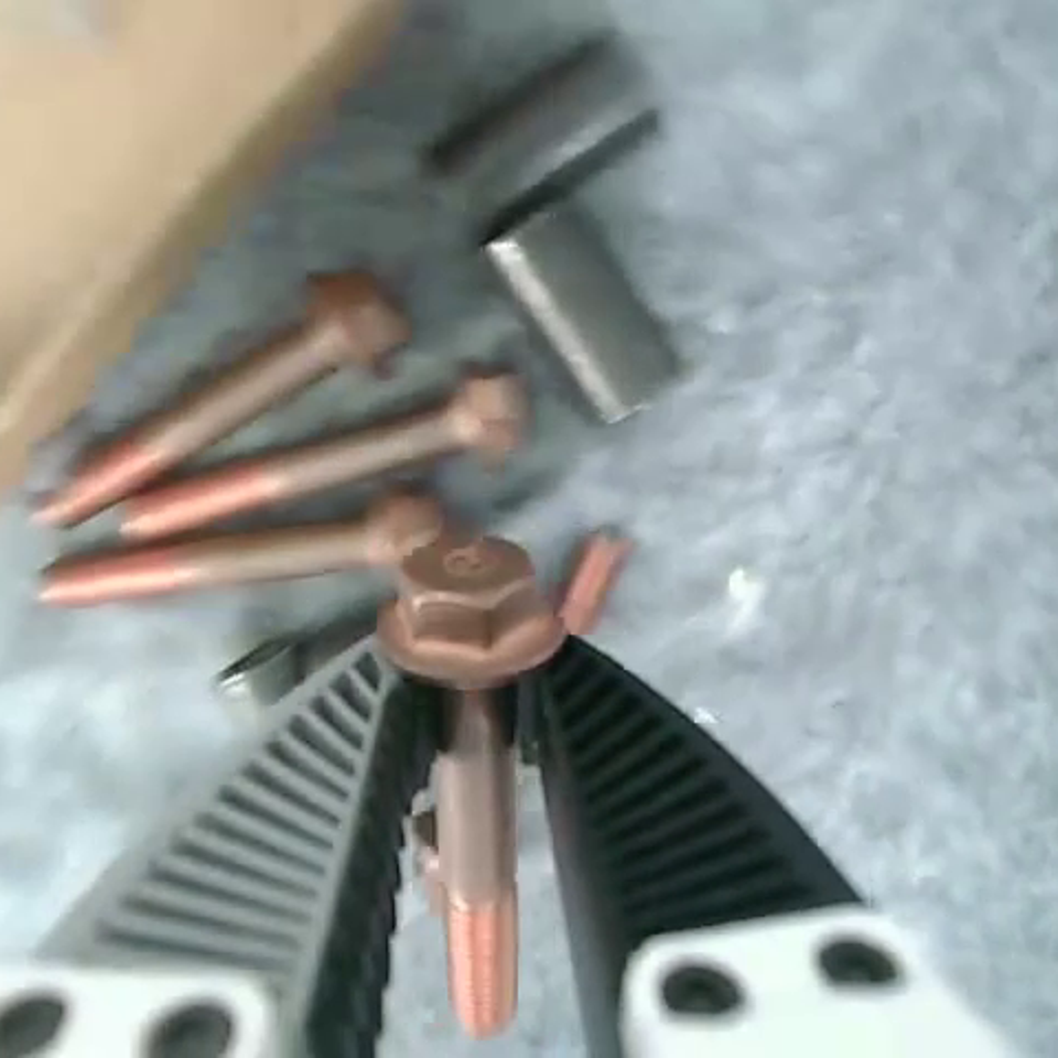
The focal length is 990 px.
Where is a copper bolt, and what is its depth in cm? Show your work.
Pixel: (481, 417)
Endpoints: (132, 498), (526, 410)
Size in the image = √((526 - 132)² + (498 - 410)²) = 404 px
Physical size ≈ 6.8 cm
Depth = focal length · physical size / size in the image = 990 · 6.8 / 404 = 16.7 cm
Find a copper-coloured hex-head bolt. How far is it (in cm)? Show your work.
Pixel: (400, 523)
Endpoints: (41, 597), (441, 521)
Size in the image = √((441 - 41)² + (597 - 521)²) = 407 px
Physical size ≈ 7.2 cm
Depth = focal length · physical size / size in the image = 990 · 7.2 / 407 = 17.5 cm
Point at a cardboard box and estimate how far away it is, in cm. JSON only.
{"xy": [51, 153], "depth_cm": 15.7}
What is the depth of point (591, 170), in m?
0.151
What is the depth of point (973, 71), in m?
0.150
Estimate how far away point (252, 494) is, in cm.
16.7
